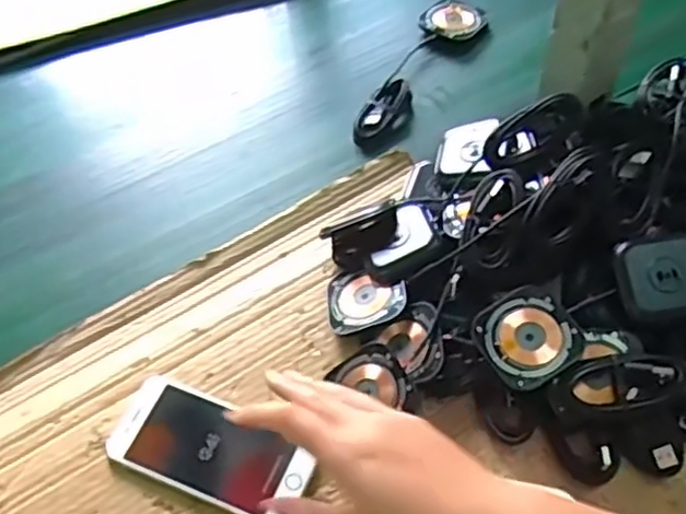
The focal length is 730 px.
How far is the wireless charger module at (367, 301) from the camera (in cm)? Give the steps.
Opposite edges: (327, 303), (407, 303)
Real size ~ 5.8 cm
Apparent size = 407 - 327 = 80 px
Depth = focal length * real size / apparent size = 730 * 5.8 / 80 = 52.9 cm
